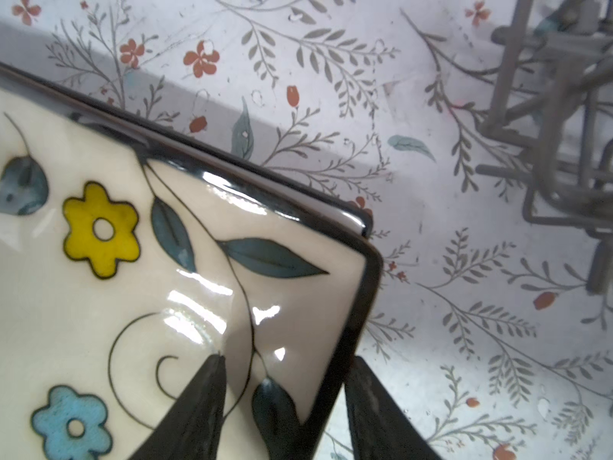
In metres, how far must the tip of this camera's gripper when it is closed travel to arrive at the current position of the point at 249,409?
0.02

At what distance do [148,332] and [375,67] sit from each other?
0.15 meters

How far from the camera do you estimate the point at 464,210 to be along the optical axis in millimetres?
135

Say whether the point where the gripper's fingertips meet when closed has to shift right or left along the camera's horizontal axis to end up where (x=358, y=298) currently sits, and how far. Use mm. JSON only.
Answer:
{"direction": "right", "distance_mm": 27}

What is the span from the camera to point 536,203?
0.14 m

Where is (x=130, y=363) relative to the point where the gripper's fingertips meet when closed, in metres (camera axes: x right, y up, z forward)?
(-0.060, -0.001, 0.002)

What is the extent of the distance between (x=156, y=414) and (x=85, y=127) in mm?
105

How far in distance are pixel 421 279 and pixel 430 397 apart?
6.0 cm

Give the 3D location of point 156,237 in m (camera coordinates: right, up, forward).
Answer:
(-0.055, -0.002, 0.090)

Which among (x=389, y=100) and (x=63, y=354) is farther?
(x=389, y=100)

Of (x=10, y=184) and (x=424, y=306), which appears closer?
(x=10, y=184)

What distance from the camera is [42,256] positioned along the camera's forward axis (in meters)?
0.09

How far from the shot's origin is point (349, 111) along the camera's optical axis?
12.8cm

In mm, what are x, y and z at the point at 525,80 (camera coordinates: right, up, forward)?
(103, 67, 130)

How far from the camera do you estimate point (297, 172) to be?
13.0cm

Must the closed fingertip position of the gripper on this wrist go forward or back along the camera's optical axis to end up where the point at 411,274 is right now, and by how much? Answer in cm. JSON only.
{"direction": "forward", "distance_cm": 4.2}

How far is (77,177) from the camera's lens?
87mm

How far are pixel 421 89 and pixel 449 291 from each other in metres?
0.10

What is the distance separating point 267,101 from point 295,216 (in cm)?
6.9

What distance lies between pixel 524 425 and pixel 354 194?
146 millimetres

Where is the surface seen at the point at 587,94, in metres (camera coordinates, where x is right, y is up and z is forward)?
(0.128, 0.058, 0.128)

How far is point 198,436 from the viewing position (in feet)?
0.23

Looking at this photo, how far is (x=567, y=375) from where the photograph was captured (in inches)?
5.76

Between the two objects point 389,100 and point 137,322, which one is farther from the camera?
point 389,100

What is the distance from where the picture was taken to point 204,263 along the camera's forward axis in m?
0.09
